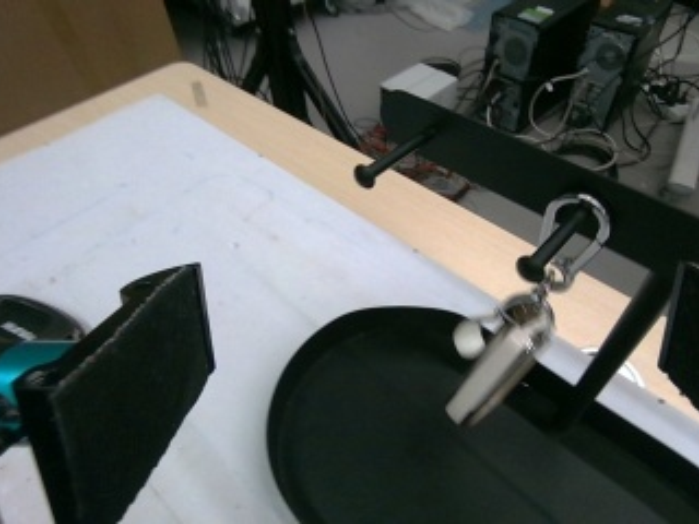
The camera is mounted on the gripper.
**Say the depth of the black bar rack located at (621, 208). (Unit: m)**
0.14 m.

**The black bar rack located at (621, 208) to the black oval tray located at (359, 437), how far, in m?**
0.21 m.

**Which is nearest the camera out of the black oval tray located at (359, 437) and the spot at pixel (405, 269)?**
The black oval tray located at (359, 437).

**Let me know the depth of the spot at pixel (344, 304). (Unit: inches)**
14 in.

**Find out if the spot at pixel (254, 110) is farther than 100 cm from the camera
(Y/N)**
N.

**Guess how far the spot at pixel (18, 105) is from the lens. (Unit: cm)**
168 cm.

